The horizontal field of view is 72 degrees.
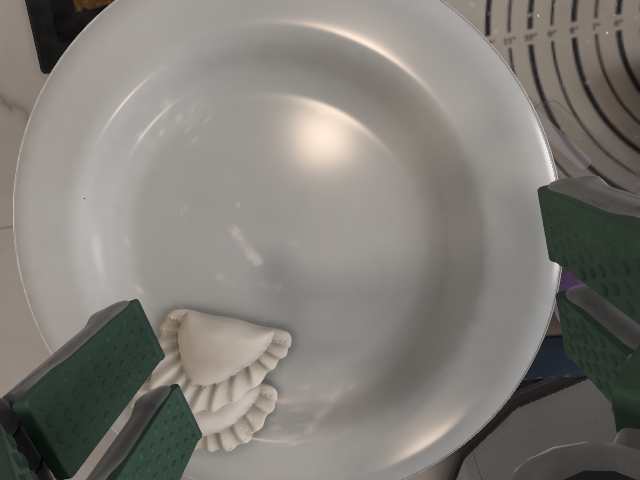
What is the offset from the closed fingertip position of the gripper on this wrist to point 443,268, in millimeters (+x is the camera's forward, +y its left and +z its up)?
(106, -57, 10)

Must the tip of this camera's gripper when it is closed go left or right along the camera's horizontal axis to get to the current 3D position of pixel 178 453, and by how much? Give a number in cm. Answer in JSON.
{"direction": "left", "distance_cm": 4.9}

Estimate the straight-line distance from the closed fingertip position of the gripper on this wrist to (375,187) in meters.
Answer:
0.120

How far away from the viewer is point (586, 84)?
275mm

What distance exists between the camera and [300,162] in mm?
236

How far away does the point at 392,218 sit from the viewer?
23.4 centimetres

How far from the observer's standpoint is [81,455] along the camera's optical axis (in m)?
0.094

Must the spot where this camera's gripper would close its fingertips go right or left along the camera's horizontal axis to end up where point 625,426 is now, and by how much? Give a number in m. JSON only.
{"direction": "right", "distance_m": 0.023}

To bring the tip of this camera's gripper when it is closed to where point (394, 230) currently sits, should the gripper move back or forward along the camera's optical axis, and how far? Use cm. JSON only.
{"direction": "forward", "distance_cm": 10.9}

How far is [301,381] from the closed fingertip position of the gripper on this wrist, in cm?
14.5

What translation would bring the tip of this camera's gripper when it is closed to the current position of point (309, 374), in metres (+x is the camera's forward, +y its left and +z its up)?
(0.130, 0.015, -0.054)

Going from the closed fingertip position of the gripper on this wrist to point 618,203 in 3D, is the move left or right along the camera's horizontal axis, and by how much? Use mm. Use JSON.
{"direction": "right", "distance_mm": 49}

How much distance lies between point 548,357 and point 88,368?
11.88 inches

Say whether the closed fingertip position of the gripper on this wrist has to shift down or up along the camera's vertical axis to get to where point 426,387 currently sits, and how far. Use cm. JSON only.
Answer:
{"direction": "down", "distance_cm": 5.3}

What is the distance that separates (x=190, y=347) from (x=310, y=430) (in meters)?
0.083

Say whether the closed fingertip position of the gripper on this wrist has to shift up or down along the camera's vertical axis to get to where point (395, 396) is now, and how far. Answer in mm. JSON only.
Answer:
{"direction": "down", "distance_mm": 61}

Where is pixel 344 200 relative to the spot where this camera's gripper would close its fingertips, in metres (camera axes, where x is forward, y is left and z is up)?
(0.110, -0.005, 0.046)

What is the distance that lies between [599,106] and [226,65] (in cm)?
22.9

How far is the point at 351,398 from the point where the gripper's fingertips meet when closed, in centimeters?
14.1

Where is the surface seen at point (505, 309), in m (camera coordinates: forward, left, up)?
(0.218, -0.092, -0.034)
